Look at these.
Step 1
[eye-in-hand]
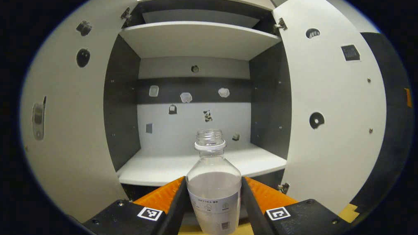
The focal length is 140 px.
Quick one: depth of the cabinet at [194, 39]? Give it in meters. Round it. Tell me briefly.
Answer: Roughly 0.36 metres from the viewpoint.
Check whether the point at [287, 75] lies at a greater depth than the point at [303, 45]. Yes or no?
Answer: Yes.
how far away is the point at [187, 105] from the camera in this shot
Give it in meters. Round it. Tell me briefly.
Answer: Its depth is about 0.52 metres.
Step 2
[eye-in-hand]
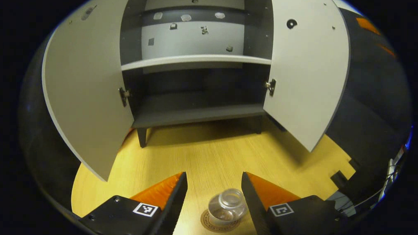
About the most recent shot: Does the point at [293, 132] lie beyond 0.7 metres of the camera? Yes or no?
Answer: No.
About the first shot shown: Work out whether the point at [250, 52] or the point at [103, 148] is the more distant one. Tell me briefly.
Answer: The point at [250, 52] sits farther back.
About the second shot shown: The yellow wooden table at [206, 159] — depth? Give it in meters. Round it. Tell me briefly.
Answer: About 0.40 metres.
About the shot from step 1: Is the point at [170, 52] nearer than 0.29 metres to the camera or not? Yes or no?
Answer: No.
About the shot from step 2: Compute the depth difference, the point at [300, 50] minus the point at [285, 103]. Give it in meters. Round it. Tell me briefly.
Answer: -0.10 metres.
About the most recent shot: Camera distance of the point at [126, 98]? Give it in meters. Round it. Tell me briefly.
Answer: 0.32 metres from the camera.
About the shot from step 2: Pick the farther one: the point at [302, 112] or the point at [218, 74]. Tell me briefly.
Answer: The more distant is the point at [218, 74].
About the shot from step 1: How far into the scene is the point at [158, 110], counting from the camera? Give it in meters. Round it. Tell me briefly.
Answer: Close to 0.50 metres.
